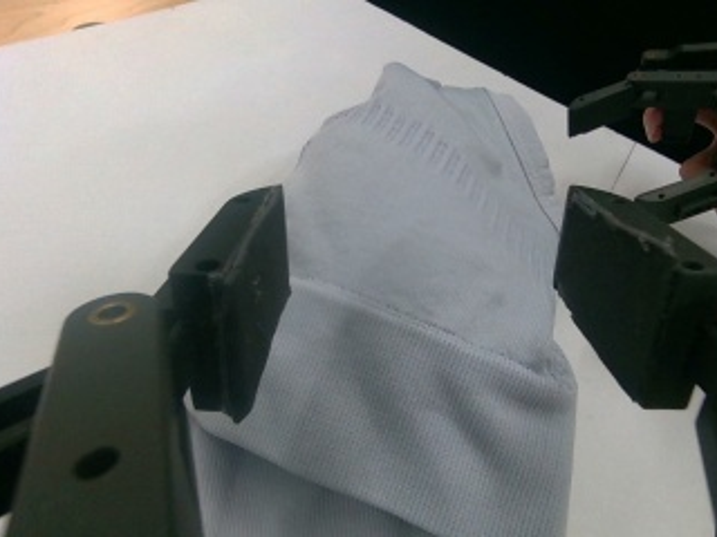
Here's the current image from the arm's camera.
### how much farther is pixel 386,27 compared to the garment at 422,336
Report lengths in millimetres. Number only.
351

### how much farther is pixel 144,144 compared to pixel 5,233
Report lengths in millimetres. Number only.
62

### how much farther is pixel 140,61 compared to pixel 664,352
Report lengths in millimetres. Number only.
283

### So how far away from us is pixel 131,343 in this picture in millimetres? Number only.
69

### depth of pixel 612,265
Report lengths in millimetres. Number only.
90

